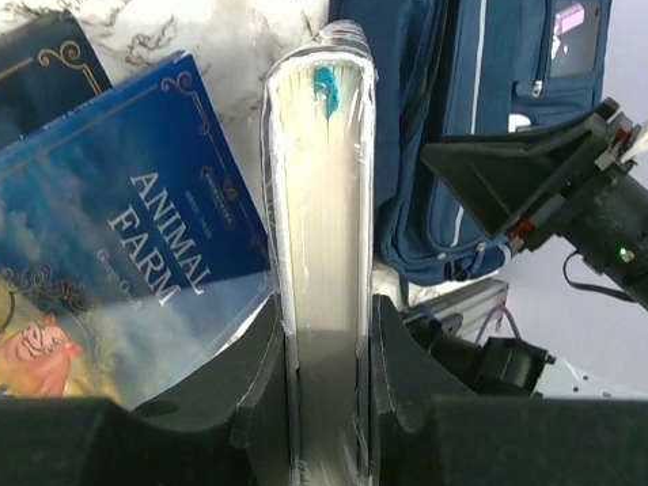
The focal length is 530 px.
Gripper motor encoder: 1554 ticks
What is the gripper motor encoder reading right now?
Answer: 1554 ticks
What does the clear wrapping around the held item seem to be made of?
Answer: Thin transparent plastic
Is the spot at pixel 83,178 less than 100 mm away from where the picture was taken? Return a boolean.
Answer: false
The spot at pixel 34,331 vs the bag at 491,82, which is nearer the lens?
Answer: spot at pixel 34,331
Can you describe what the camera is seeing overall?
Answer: A gripper is holding a thick book, wrapped in clear film, with its page edges facing the camera. Below it are dark blue books on a marble-patterned surface, next to a navy blue fabric bag with zips. On the right, part of another black robotic gripper or arm reaches in.
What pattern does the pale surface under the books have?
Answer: A grey-veined marble pattern
Using depth, how far is the bag at 491,82 from the spot at pixel 239,456 (millimetres)? Number only.
Answer: 447
